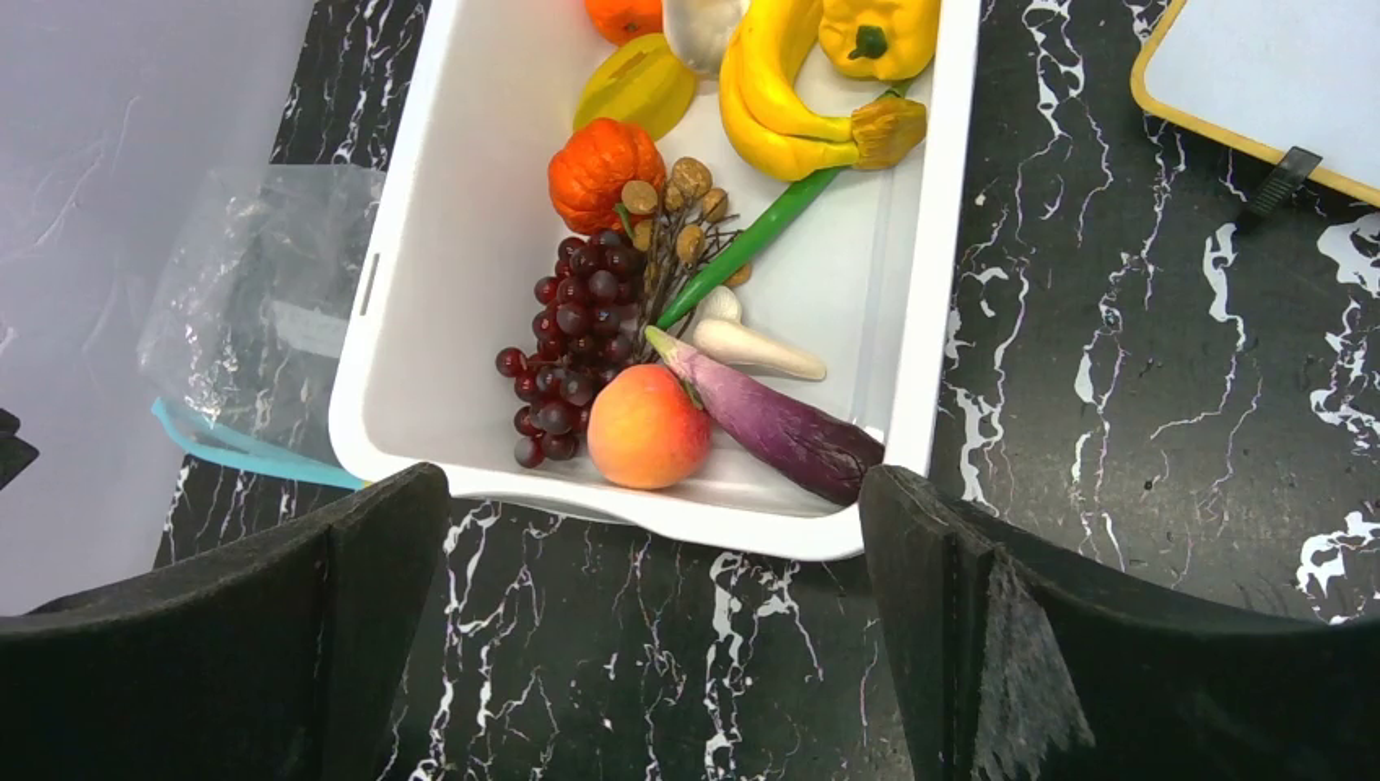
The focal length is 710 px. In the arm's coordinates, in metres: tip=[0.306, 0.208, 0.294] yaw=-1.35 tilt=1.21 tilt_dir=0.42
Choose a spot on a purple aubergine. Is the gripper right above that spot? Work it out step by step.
Purple aubergine: pixel (821, 451)
Going straight down, the gripper lands at: (819, 531)
Gap right in the image ≈ -0.024 m
Gap up in the image ≈ 0.050 m
Image right, in the arm's axes = (cos(yaw), sin(yaw)) = (cos(-1.35), sin(-1.35)) = (0.219, -0.976)
Image up, in the arm's axes = (-sin(yaw), cos(yaw)) = (0.976, 0.219)
Move = gap right × image right + gap up × image up = -0.024 × (0.219, -0.976) + 0.050 × (0.976, 0.219) = (0.044, 0.034) m
Target = tip + move = (0.306, 0.208) + (0.044, 0.034) = (0.350, 0.242) m
Length of the move = √(0.044² + 0.034²) = 0.056 m
Lined up (within 0.02 m)? 0.056 ≥ 0.02, so no
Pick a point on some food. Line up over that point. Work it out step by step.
Food: pixel (648, 427)
Going straight down, the gripper lands at: (819, 531)
Gap right in the image ≈ -0.111 m
Gap up in the image ≈ 0.067 m
Image right, in the arm's axes = (cos(yaw), sin(yaw)) = (cos(-1.35), sin(-1.35)) = (0.219, -0.976)
Image up, in the arm's axes = (-sin(yaw), cos(yaw)) = (0.976, 0.219)
Move = gap right × image right + gap up × image up = -0.111 × (0.219, -0.976) + 0.067 × (0.976, 0.219) = (0.041, 0.123) m
Target = tip + move = (0.306, 0.208) + (0.041, 0.123) = (0.347, 0.331) m
Length of the move = √(0.041² + 0.123²) = 0.130 m
Lined up already (within 0.02 m)? 0.130 ≥ 0.02, so no
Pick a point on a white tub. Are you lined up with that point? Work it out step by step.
White tub: pixel (845, 292)
Going straight down, the gripper lands at: (819, 531)
Gap right in the image ≈ -0.013 m (measured in the arm's xy plane; from this camera angle, the point appears right of the landing spot)
Gap up in the image ≈ 0.156 m
Image right, in the arm's axes = (cos(yaw), sin(yaw)) = (cos(-1.35), sin(-1.35)) = (0.219, -0.976)
Image up, in the arm's axes = (-sin(yaw), cos(yaw)) = (0.976, 0.219)
Move = gap right × image right + gap up × image up = -0.013 × (0.219, -0.976) + 0.156 × (0.976, 0.219) = (0.149, 0.047) m
Target = tip + move = (0.306, 0.208) + (0.149, 0.047) = (0.455, 0.255) m
Length of the move = √(0.149² + 0.047²) = 0.156 m
Lined up (within 0.02 m)? 0.156 ≥ 0.02, so no
